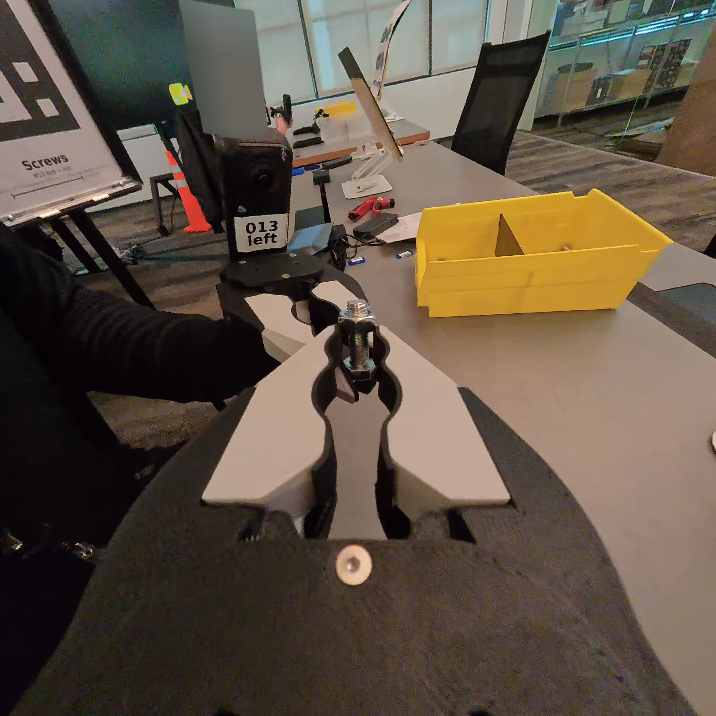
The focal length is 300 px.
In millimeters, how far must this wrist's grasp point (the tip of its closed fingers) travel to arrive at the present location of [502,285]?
346

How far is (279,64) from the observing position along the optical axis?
375.7 centimetres

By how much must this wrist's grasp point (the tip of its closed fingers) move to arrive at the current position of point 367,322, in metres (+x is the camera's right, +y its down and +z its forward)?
(0.004, -0.001, -0.020)

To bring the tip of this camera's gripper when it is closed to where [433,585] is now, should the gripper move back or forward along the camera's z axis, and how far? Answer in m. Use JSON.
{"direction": "back", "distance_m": 0.105}

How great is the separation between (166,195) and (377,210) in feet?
16.089

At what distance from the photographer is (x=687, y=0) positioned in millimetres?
3281

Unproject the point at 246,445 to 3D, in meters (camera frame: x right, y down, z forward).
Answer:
(-0.028, 0.022, 0.075)

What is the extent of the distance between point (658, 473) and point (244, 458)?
0.370 metres

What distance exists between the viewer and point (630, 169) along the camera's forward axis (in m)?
2.622

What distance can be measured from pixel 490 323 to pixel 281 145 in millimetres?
373

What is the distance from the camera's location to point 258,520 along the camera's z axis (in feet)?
0.202

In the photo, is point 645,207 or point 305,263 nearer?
point 305,263

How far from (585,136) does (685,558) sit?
16.279 feet

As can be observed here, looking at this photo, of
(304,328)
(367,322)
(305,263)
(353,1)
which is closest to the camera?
(367,322)

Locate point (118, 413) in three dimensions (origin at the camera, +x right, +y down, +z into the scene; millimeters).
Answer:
(-1175, 274, 1476)

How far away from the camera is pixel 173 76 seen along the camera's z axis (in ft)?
8.609

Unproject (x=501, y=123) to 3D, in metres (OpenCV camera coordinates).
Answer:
(0.592, -0.964, 1.237)

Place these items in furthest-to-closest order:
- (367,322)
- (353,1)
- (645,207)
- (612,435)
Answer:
(353,1) → (645,207) → (612,435) → (367,322)

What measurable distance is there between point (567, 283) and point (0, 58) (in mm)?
805

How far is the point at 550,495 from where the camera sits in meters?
0.064

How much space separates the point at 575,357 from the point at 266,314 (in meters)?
0.390

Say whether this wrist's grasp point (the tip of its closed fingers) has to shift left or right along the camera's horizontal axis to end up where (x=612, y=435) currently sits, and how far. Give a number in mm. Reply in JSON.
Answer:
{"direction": "right", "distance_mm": 256}

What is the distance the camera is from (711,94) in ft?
7.054

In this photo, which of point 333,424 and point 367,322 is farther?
point 333,424

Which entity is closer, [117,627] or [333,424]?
[117,627]

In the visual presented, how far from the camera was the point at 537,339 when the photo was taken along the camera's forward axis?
414mm

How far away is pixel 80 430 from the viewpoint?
11.12 inches
